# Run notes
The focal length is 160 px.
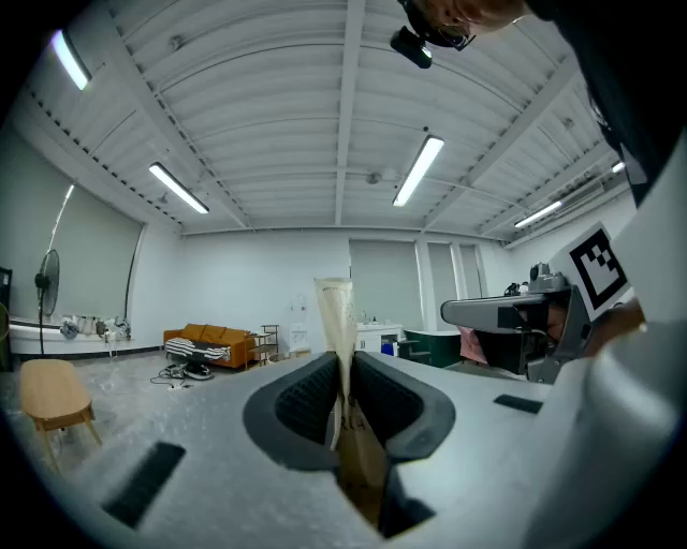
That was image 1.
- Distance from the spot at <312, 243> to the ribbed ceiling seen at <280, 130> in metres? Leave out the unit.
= 2.17
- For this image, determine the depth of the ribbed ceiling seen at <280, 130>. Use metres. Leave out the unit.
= 1.37
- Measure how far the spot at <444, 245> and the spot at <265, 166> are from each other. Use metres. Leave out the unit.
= 4.08
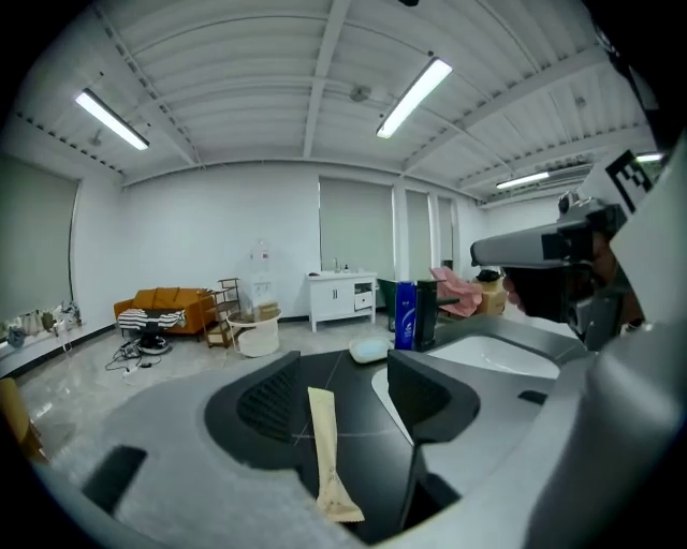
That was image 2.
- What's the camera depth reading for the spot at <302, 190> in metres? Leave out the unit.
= 2.58
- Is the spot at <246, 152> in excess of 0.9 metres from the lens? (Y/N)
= Y
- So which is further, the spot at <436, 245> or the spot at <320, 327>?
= spot at <436, 245>
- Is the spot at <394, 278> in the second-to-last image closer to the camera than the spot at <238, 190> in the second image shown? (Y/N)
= N
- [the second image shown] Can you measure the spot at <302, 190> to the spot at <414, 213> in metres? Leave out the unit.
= 2.42
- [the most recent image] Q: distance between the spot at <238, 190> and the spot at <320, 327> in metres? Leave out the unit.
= 2.67
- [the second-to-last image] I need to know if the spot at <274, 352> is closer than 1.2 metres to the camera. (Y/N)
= N
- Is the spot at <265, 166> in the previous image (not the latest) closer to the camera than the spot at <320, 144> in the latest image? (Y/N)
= Y
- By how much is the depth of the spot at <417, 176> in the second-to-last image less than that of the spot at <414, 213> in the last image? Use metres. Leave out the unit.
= 1.57
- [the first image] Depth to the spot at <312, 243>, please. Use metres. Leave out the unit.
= 3.31
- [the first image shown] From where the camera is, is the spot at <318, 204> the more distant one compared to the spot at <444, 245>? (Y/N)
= N
